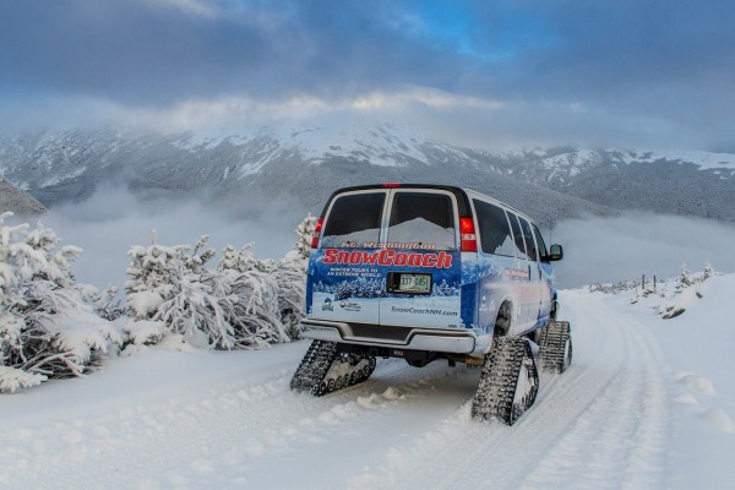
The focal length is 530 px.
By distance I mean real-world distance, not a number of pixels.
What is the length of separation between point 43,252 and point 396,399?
4405 mm

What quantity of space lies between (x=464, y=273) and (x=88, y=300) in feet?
19.1

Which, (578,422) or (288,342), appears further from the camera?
(288,342)

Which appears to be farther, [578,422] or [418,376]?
[418,376]

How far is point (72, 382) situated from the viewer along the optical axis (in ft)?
20.0

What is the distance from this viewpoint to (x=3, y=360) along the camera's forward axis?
560cm

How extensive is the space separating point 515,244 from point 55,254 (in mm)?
5751

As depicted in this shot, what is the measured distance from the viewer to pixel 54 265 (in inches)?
242

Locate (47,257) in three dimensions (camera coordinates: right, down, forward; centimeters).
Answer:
(-378, 15, 620)

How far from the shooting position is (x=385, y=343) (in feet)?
18.4

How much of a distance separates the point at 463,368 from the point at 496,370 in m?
2.87

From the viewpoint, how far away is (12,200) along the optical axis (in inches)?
457

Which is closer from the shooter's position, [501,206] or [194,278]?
[501,206]

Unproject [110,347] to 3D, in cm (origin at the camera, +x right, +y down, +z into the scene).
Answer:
(-350, 140, 717)

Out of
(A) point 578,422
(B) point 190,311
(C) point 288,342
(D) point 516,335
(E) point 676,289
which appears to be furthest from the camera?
(E) point 676,289

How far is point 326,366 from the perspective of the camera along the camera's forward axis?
6418mm

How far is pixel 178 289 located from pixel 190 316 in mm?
468

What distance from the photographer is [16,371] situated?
5.37 metres

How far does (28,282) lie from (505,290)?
556cm

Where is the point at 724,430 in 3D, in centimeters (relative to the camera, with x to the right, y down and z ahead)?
(348, 181, 512)

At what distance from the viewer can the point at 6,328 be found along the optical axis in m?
5.44

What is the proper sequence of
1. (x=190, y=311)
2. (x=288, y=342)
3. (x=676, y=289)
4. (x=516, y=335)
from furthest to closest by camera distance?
(x=676, y=289)
(x=288, y=342)
(x=190, y=311)
(x=516, y=335)

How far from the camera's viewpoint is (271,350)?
898cm
